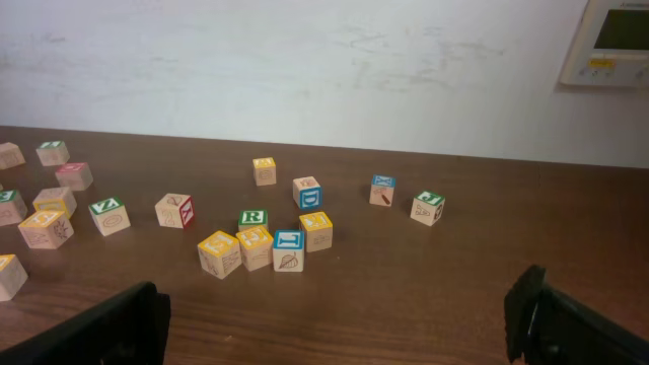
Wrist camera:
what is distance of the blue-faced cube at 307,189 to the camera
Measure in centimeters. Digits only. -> 44
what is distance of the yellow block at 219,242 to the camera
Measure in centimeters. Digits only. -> 33
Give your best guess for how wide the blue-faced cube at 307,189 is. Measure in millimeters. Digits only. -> 38
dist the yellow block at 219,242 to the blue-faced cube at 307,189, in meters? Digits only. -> 0.14
